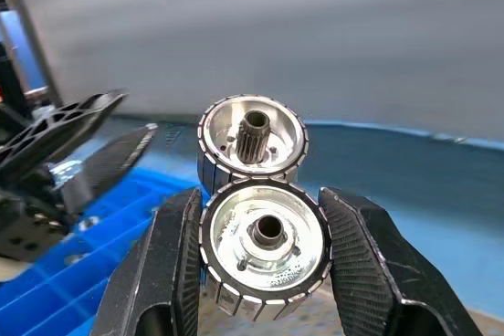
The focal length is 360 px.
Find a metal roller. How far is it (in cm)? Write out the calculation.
Location: (252, 137)
Endpoints: (199, 148), (306, 131)
Apparent size = sqrt((306 - 199)^2 + (148 - 131)^2) = 108 px
True size ≈ 3.1 cm
Depth = focal length * true size / apparent size = 360 * 3.1 / 108 = 10.3 cm
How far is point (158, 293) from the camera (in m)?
0.061
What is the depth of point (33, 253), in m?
0.181
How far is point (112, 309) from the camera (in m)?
0.061
